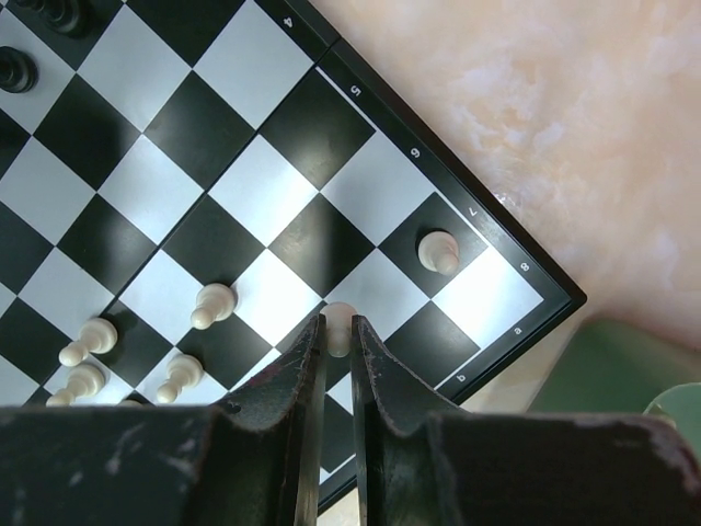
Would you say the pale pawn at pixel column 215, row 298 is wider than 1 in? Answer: nope
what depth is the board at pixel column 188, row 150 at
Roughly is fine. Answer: around 7 in
